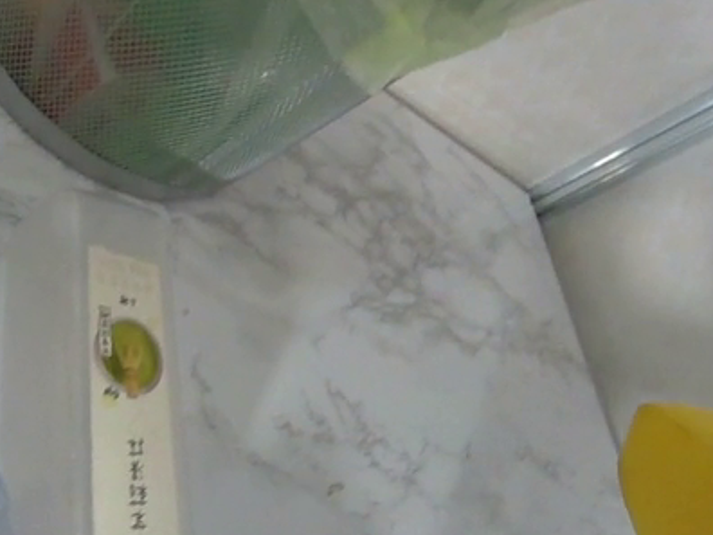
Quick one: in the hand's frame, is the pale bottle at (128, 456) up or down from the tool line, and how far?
11.5 centimeters down
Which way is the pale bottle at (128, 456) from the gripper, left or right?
left
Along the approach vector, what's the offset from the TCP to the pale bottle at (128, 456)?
9.8 centimeters
